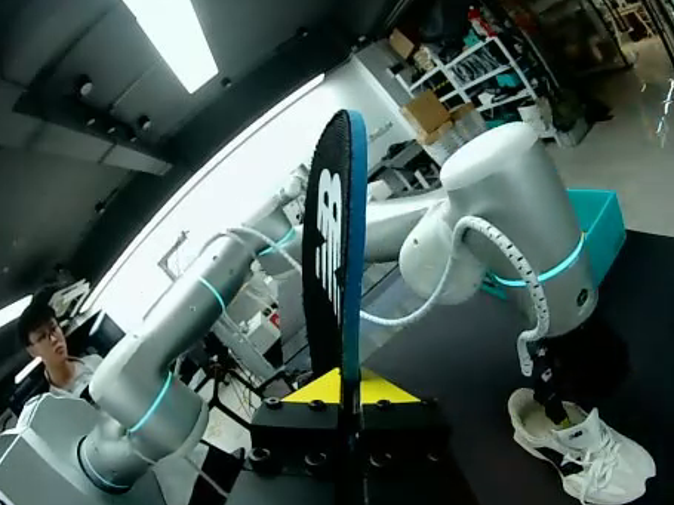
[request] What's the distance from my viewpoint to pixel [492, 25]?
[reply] It's roughly 2246 millimeters from the lens.
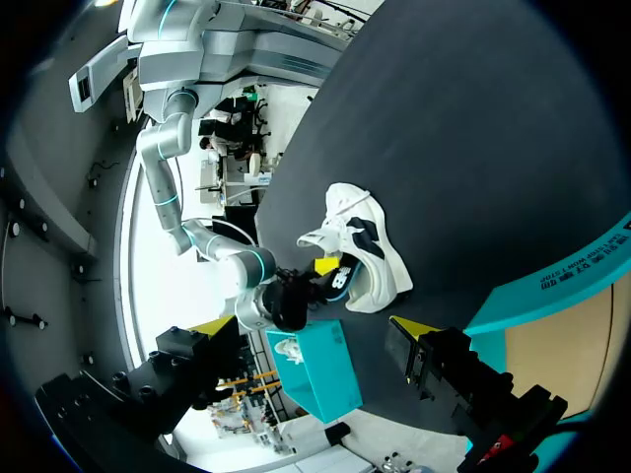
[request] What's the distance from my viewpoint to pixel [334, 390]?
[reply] It's roughly 469 millimeters from the lens.
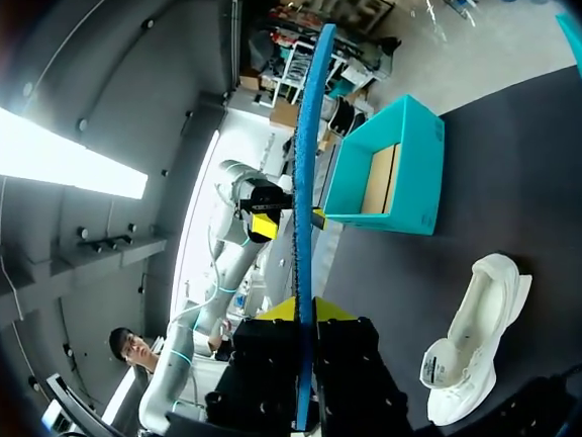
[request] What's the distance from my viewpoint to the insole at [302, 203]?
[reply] It's roughly 82 millimeters from the lens.
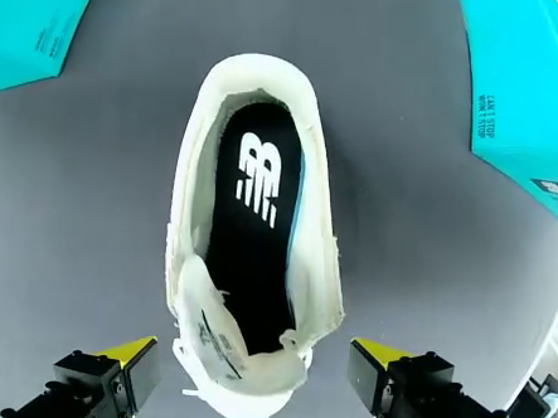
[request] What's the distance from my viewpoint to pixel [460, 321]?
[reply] It's roughly 266 millimeters from the lens.
